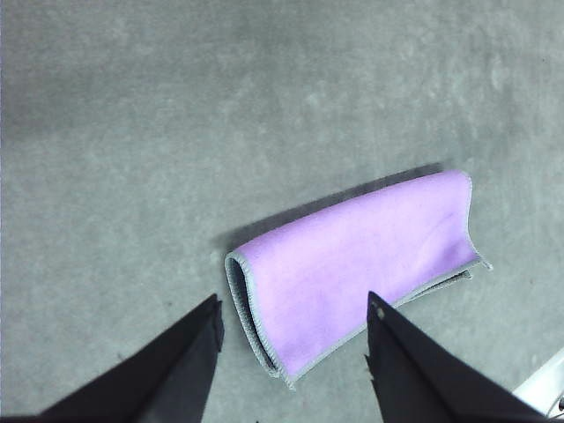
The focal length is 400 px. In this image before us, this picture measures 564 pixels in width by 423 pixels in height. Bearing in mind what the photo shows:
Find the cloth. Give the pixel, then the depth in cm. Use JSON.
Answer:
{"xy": [352, 260], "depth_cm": 34.0}

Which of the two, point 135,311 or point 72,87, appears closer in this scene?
point 72,87

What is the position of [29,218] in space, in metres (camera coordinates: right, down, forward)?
(-0.150, 0.004, 0.229)

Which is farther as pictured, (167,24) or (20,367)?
(167,24)

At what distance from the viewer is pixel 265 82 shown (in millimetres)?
302

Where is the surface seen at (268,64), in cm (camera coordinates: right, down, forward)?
(-1.9, -11.0, 30.2)

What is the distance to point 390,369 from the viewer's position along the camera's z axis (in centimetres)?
9.9

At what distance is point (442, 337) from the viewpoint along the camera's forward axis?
1.419ft

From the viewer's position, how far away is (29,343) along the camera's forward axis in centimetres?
23.2

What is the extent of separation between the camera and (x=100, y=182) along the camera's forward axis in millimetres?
247

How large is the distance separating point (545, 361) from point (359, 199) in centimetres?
41.5

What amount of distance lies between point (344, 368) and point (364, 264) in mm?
97

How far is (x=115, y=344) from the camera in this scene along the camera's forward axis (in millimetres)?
257

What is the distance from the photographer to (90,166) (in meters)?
0.244

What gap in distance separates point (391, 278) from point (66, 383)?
0.872ft

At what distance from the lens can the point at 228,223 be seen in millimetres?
292

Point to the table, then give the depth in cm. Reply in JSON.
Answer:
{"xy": [176, 115], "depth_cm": 26.9}

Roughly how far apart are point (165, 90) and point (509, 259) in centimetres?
43.8

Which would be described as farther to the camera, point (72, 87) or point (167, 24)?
point (167, 24)
